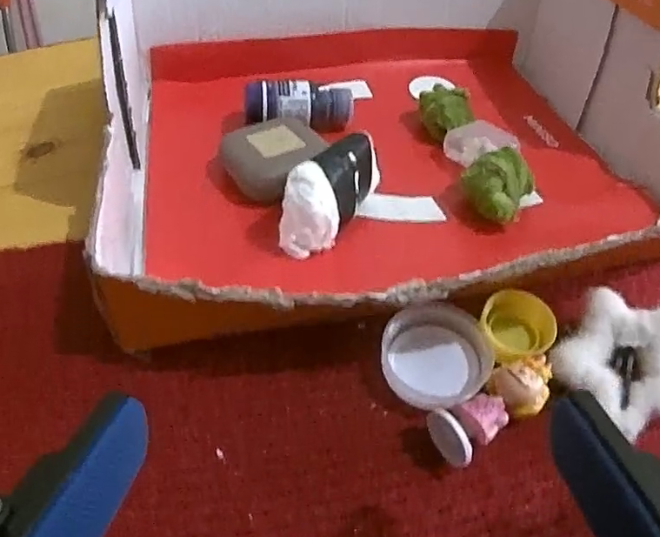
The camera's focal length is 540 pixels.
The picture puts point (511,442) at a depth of 173 mm.
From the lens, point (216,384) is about 184 mm away.
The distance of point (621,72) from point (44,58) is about 422 mm.
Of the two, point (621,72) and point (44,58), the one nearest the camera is point (621,72).
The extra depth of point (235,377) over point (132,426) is 84 mm.
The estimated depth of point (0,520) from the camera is 64 mm.
